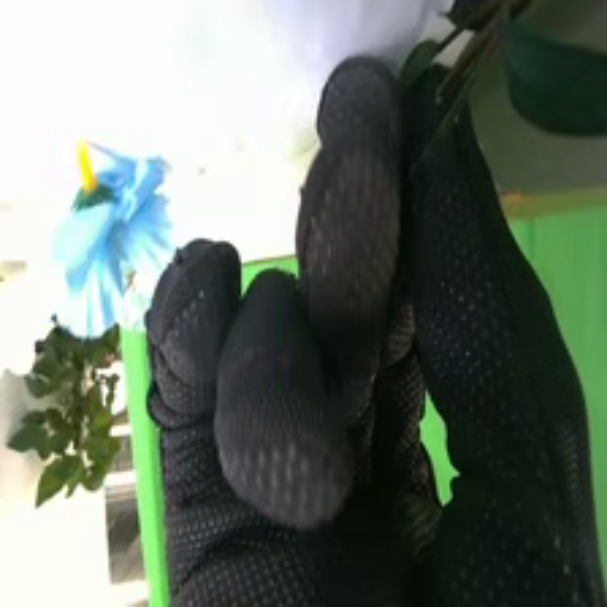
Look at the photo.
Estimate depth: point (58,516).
103.8 inches

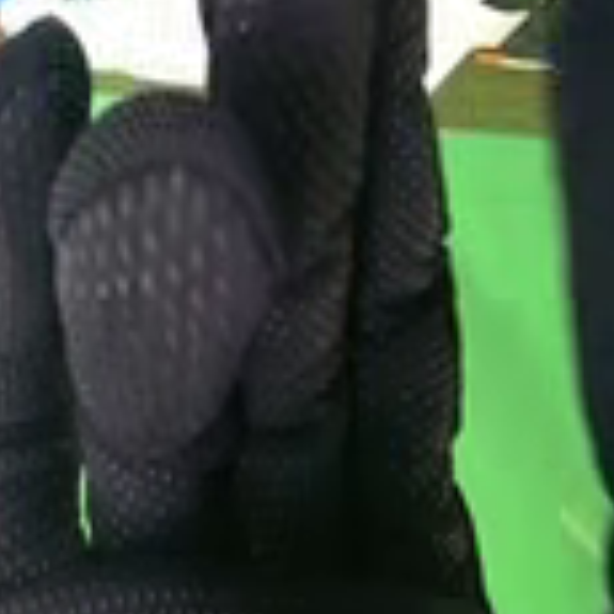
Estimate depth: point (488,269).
44.5 inches

